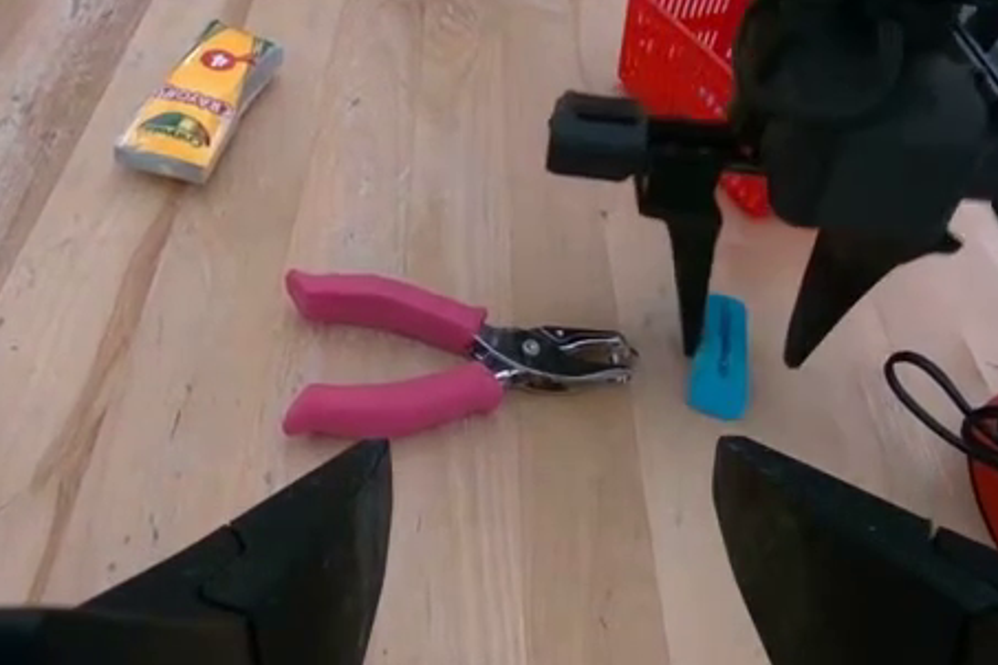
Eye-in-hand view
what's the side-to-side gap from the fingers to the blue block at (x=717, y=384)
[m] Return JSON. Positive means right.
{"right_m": 0.083}
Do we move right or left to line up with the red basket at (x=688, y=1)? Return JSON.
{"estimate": "right"}
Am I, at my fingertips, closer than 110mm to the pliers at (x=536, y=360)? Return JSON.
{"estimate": false}
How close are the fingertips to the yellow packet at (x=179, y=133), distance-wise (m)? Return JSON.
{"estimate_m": 0.244}
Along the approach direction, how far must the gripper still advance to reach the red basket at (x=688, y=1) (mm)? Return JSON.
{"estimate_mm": 362}
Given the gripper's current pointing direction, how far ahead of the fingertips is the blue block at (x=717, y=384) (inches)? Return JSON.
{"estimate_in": 6.7}
